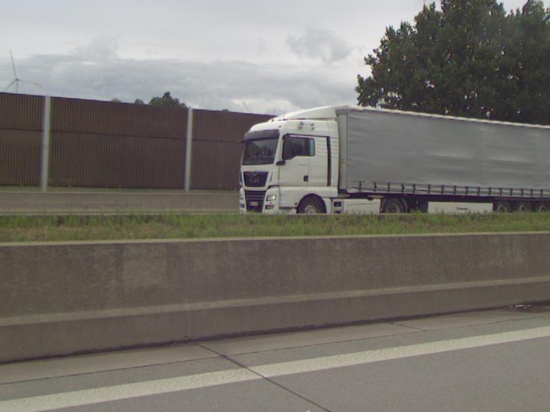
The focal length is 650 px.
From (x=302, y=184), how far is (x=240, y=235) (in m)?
15.3

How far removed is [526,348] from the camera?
6211 millimetres

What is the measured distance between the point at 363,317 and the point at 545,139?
76.1ft

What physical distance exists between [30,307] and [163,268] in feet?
4.17

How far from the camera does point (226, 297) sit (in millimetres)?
6714

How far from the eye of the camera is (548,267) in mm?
9614

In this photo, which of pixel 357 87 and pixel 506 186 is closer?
pixel 506 186

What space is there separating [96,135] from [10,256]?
20.9m

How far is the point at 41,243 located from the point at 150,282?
1.10 meters

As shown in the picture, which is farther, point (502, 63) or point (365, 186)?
point (502, 63)

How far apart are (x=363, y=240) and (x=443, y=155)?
1778 centimetres

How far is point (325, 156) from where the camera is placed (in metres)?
21.8

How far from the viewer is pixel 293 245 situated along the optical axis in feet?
23.7

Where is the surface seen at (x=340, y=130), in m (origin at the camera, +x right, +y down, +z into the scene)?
(2.22, -2.47, 22.16)

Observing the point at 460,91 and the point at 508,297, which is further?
the point at 460,91

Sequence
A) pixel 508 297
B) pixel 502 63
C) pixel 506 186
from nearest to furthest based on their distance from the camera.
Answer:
pixel 508 297, pixel 506 186, pixel 502 63

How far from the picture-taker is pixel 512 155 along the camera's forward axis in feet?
88.3

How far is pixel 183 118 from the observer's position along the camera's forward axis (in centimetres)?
2777

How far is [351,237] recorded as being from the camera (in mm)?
7658

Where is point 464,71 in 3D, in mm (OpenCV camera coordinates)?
(13189, -9071, 45582)

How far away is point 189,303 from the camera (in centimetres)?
647

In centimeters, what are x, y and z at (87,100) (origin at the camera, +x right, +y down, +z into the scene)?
(-740, -401, 2547)

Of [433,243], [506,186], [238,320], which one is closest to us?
[238,320]
